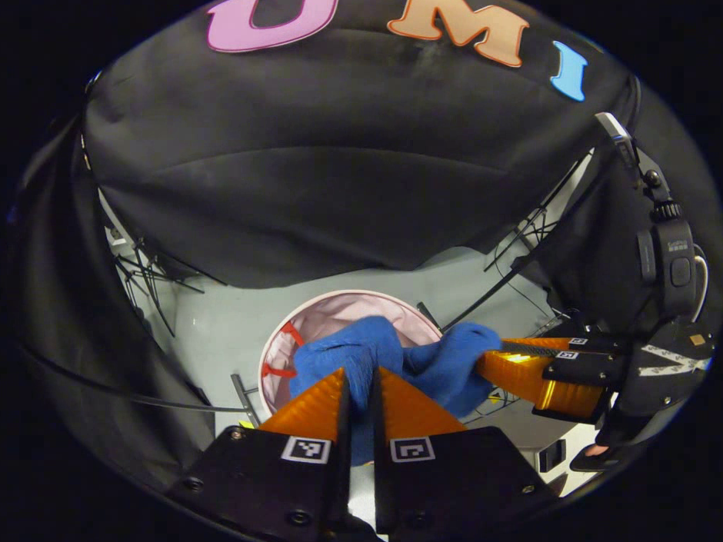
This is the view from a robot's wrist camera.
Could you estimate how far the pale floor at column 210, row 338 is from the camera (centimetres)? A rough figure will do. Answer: 82 cm
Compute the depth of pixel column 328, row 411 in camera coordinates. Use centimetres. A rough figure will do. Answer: 10 cm
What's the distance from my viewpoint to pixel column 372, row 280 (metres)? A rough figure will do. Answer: 1.01 m
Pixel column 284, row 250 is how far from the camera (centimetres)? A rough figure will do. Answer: 75 cm
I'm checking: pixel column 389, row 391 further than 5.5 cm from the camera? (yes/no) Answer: Yes
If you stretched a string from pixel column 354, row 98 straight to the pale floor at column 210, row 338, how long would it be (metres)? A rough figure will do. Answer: 1.01 m
